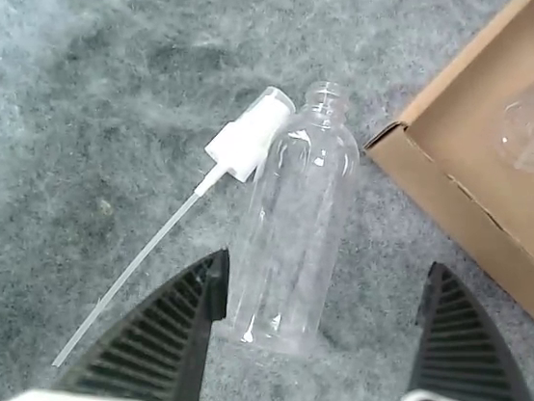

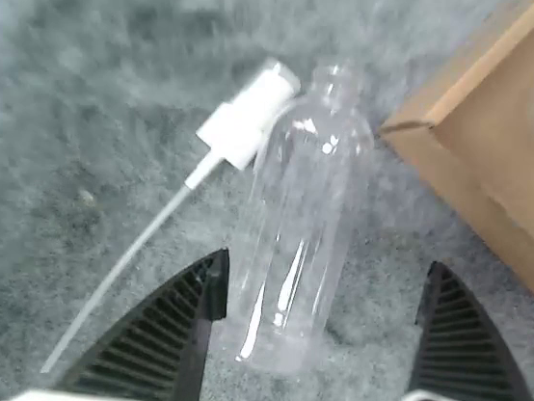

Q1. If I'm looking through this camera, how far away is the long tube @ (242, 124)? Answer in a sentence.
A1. The long tube @ (242, 124) sits about 173 mm away.

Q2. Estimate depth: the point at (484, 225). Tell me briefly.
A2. Estimated at 167 mm.

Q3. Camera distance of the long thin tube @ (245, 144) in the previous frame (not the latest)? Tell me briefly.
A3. About 196 mm.

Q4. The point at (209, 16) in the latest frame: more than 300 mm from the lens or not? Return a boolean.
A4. false

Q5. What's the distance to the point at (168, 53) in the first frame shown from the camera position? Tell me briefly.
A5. Looks like 211 mm.

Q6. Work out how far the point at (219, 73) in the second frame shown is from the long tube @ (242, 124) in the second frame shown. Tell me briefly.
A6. Looks like 27 mm.

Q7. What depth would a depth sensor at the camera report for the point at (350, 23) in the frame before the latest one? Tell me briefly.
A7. Somewhere near 214 mm.

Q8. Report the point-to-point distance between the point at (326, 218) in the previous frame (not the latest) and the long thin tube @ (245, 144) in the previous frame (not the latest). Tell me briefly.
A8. Approximately 52 mm.

